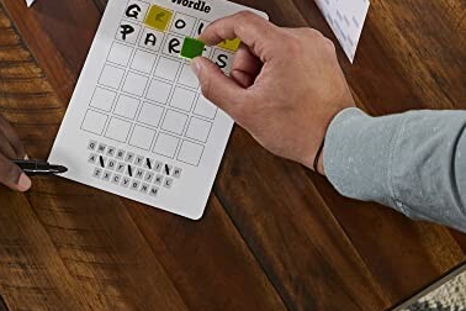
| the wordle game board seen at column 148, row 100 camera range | 1.33 meters |
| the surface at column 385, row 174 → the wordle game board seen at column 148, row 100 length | 0.23 meters |
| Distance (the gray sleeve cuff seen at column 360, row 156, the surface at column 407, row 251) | 0.11 meters |
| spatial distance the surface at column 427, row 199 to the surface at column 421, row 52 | 0.16 meters |
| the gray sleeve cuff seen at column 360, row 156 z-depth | 1.23 meters |
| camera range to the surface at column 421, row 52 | 1.32 meters |
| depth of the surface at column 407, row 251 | 1.28 meters |
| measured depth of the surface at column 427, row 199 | 1.21 meters |
